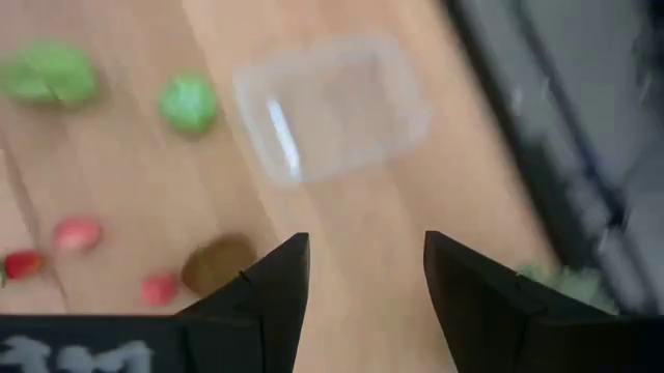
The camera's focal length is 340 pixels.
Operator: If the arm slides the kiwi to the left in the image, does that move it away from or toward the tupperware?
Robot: away from
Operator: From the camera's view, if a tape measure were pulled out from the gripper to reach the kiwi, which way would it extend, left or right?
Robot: left
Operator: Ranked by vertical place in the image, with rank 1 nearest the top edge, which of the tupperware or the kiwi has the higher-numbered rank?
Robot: the kiwi
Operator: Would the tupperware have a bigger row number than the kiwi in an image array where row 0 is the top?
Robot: no
